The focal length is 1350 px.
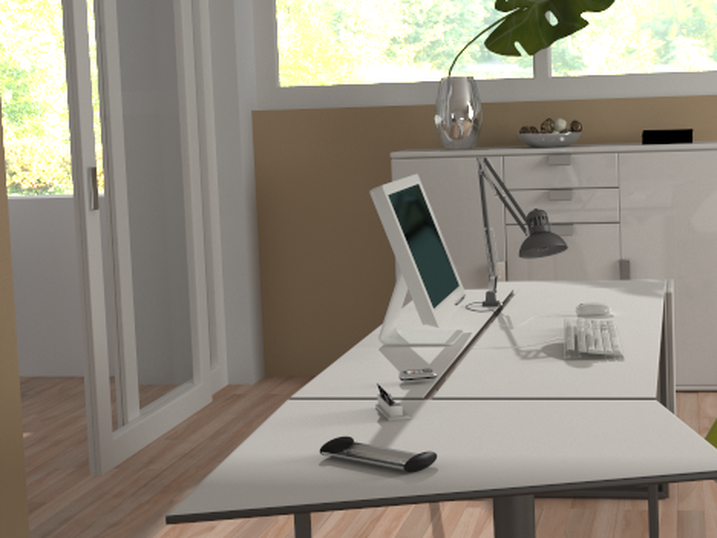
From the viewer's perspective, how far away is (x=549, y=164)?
19.2ft

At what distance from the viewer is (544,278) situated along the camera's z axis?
19.6 feet

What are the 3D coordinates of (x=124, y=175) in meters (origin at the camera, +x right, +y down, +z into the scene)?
(-0.91, -0.37, 5.34)

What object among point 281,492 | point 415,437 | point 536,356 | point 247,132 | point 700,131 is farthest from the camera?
point 247,132

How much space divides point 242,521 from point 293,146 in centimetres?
254

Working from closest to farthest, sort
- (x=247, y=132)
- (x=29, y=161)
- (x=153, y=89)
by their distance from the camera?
1. (x=153, y=89)
2. (x=247, y=132)
3. (x=29, y=161)

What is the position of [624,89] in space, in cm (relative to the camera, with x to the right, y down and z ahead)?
(125, -84, 622)

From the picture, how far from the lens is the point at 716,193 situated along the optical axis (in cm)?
573

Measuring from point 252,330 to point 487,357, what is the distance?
10.9 feet

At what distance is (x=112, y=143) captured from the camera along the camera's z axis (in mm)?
5231

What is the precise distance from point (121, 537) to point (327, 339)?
2410mm

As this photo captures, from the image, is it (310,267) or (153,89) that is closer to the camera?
(153,89)

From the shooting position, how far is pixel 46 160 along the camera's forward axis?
13601mm

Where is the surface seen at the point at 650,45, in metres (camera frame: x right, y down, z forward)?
(1.36, -1.05, 6.19)

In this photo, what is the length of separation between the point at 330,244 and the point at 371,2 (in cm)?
119

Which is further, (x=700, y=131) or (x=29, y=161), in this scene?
(x=29, y=161)

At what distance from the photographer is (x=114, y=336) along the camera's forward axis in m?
5.24

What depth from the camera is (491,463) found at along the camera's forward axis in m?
2.39

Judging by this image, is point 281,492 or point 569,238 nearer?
point 281,492

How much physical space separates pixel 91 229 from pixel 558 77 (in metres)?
2.43

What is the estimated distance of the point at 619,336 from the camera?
353 cm

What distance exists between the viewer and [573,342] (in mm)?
3307

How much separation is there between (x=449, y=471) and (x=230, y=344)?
4260mm
